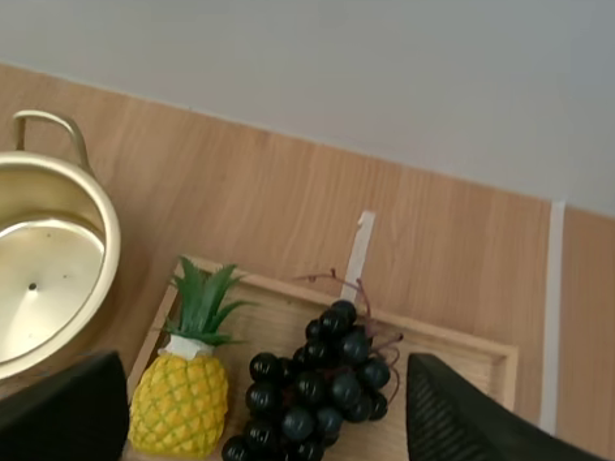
<question>Next, the distance between the grapes near (309, 406) and the point at (111, 159). In millimetres, please.</question>
<answer>282 millimeters</answer>
<question>Are the camera and the grapes near (309, 406) separated by more than 600 millimeters? Answer yes or no.</question>
<answer>No</answer>
<question>What is the true 3D distance from the point at (125, 18) to the point at (82, 154)? In millimetres, please.</question>
<answer>115 millimeters</answer>
<question>farther from camera: the point at (82, 154) or the point at (111, 159)?</question>
<answer>The point at (111, 159)</answer>
<question>is the point at (460, 83) more distant from the lens than the point at (85, 39)
Answer yes or no.</question>
<answer>No</answer>
